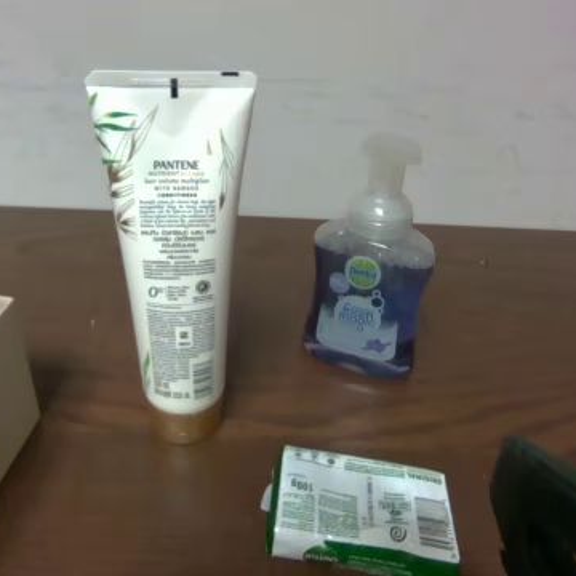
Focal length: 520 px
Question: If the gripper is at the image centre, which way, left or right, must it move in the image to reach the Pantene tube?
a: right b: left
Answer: b

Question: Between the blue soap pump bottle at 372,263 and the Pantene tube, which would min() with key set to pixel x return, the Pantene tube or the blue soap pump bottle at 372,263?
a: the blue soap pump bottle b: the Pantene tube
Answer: b

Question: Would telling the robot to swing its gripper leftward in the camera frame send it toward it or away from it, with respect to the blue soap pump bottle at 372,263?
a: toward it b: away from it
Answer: b

